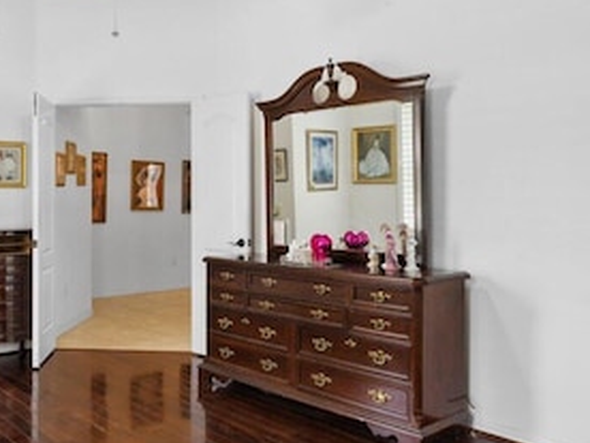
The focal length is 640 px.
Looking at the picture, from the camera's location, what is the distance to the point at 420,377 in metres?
3.32

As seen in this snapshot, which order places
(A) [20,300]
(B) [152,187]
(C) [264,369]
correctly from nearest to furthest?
(C) [264,369]
(A) [20,300]
(B) [152,187]

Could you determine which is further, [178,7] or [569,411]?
[178,7]

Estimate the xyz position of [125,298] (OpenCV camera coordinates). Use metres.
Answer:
(-2.16, 0.97, 7.94)

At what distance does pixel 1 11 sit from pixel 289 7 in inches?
96.2

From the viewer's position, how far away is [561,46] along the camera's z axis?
335 cm

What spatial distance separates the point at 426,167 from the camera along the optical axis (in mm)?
3818

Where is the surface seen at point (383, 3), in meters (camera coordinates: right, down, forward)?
(0.54, -1.38, 4.10)

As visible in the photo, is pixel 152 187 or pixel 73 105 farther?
pixel 152 187

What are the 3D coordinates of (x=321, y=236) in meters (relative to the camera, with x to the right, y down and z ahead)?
(0.15, 0.09, 4.09)

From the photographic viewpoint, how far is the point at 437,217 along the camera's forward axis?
3.89 m

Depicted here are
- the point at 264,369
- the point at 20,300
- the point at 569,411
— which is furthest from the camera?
the point at 20,300

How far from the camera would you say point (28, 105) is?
5.29 metres

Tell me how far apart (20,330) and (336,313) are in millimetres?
2895

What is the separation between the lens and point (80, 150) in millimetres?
6345

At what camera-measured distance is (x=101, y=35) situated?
5.27 m

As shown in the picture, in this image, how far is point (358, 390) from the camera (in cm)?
352

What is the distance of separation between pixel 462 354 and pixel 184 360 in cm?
230

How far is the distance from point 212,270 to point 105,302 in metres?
3.79

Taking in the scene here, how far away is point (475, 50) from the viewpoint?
12.0 ft

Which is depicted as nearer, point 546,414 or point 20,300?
point 546,414

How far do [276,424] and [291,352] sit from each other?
41cm

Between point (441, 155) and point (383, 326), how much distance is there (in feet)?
3.58
